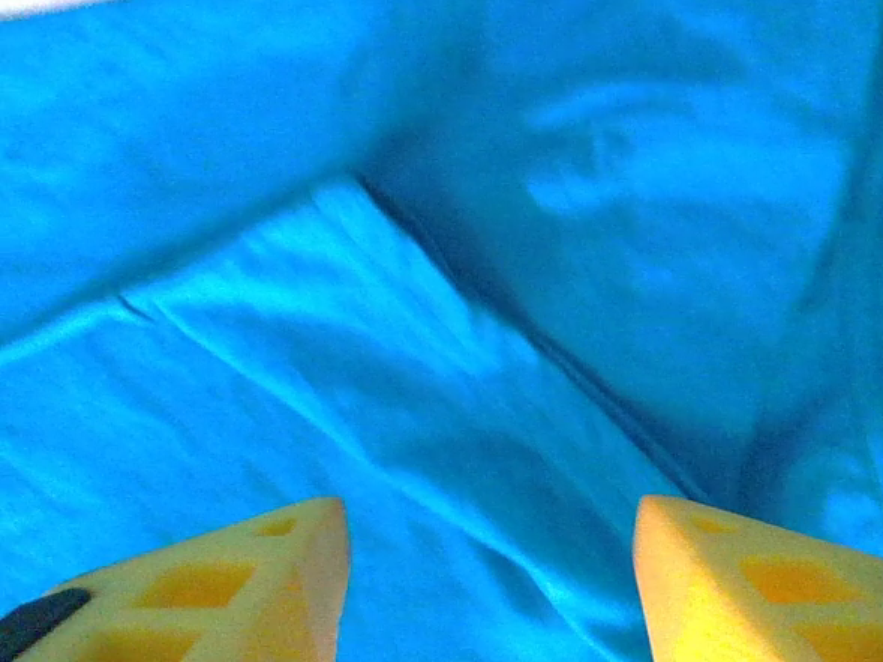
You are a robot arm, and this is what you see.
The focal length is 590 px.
Verify: TCP axis passes within 0.8 cm of the cloth located at (450,243). No.
how far do the fingers have to go forward to get to the cloth located at (450,243) 9.1 cm in the pointing direction.
